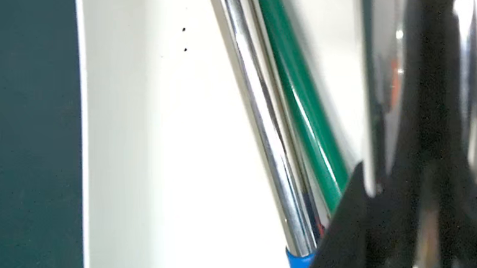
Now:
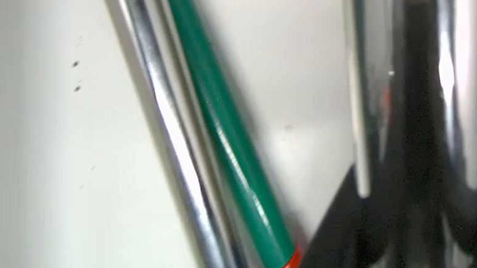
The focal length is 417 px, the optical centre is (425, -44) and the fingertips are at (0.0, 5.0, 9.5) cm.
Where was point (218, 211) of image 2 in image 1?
[293, 164]
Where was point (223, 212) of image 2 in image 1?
[297, 165]
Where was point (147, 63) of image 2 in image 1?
[237, 35]
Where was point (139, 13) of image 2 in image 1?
out of view
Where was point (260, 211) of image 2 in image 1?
[328, 166]
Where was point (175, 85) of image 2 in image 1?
[259, 54]
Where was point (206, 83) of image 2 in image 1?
[285, 54]
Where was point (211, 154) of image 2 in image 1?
[288, 114]
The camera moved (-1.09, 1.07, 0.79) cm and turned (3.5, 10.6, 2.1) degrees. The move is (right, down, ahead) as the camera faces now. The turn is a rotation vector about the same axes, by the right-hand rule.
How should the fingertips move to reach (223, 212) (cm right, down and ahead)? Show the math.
Match in image 1: (297, 165)
Lens distortion: small
With the camera's turn undone = (297, 165) rotated by (-3.5, -10.6, -2.1) degrees = (209, 223)
Disparity in x = 209 - 223 = -14 px
Pixels from centre = 209 - 425 = -216 px
Depth = (focal length * move right - pixels from centre * move ahead) / disparity = (417 * (-1.09) - (-216) * 0.79) / (-14) = (-454.53 - (-170.64)) / (-14) = -283.89 / (-14) = 20.3 cm
Right of the camera: about -9.9 cm
Down from the camera: about 11.7 cm
From the fingertips = (right, down, depth) - fingertips = (-9.9, 11.7, 20.3) - (0.0, 5.0, 9.5) = (-9.9, 6.7, 10.8) cm
Between the fingers? no
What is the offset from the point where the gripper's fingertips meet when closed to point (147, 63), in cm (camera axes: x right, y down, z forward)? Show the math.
Match in image 1: (237, 35)
Lens distortion: small
With the camera's turn undone = (237, 35) rotated by (-3.5, -10.6, -2.1) degrees = (135, 82)
Disparity in y = 82 - 63 = 19 px
Pixels from centre = 82 - (-44) = 126 px
Depth = (focal length * move down - pixels from centre * move ahead) / disparity = (417 * 1.07 - 126 * 0.79) / 19 = (446.19 - 99.54) / 19 = 346.65 / 19 = 18.2 cm
Right of the camera: about -12.1 cm
Down from the camera: about 4.4 cm
From the fingertips = (right, down, depth) - fingertips = (-12.1, 4.4, 18.2) - (0.0, 5.0, 9.5) = (-12.1, -0.6, 8.7) cm
Between the fingers? no
